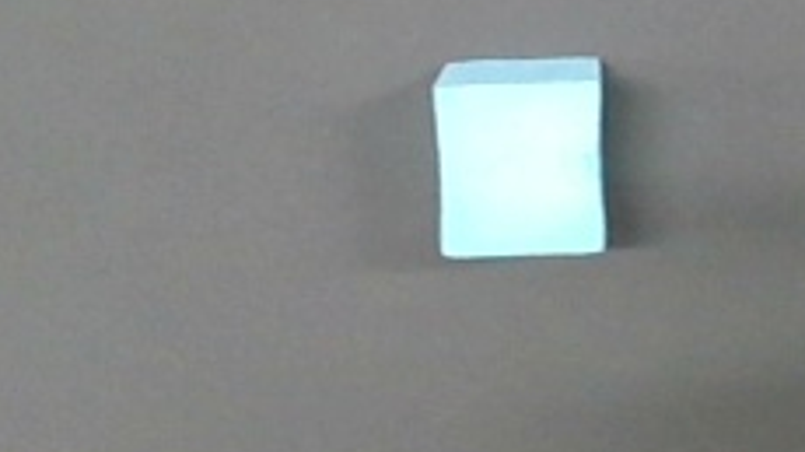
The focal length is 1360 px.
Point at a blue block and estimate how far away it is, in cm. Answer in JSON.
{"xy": [516, 120], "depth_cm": 47.1}
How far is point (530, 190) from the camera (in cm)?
47.6
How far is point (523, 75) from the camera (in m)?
0.49
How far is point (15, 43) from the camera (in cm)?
52.6
